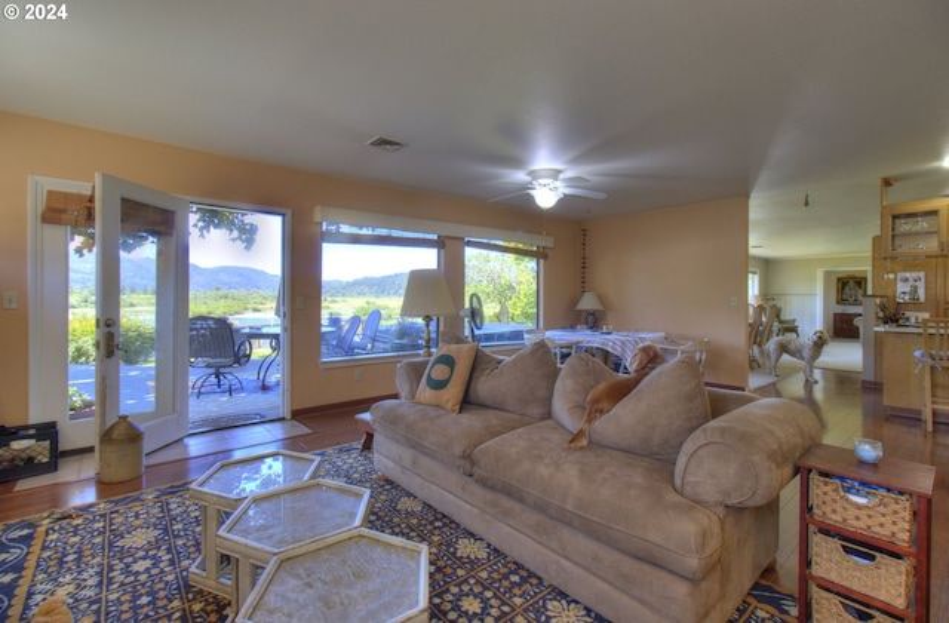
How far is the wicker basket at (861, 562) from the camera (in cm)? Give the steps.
Opposite edges: (809, 548), (913, 582)
Real size ≈ 34.9 cm
Size in pixels = √((913 - 809)² + (582 - 548)²) = 109 px
Focal length ≈ 440 px
Distance = focal length × real size / size in pixels = 440 × 34.9 / 109 = 140.9 cm
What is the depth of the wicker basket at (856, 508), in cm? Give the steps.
Opposite edges: (809, 494), (915, 522)
Real size ≈ 34.8 cm
Size in pixels = √((915 - 809)² + (522 - 494)²) = 110 px
Distance = focal length × real size / size in pixels = 440 × 34.8 / 110 = 139.2 cm
